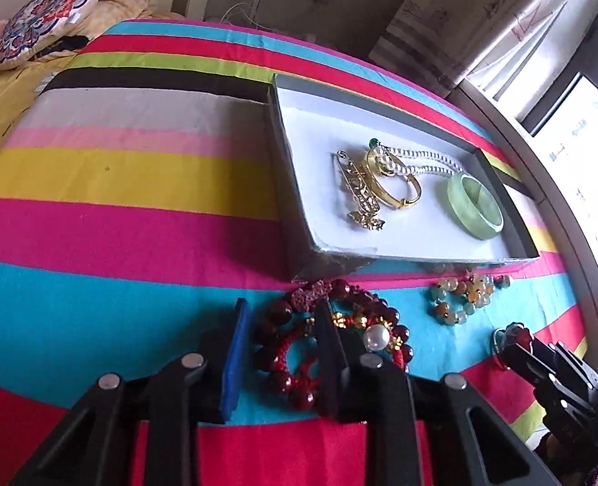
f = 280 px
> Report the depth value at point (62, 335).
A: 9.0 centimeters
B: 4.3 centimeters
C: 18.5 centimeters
A
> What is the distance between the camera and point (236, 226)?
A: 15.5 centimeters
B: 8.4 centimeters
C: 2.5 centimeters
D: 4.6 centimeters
A
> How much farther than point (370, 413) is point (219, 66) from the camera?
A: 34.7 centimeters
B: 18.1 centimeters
B
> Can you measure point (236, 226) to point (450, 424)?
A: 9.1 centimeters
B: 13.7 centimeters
B
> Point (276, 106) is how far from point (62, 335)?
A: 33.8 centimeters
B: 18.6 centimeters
B
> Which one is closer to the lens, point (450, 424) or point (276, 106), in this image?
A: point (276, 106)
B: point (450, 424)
B
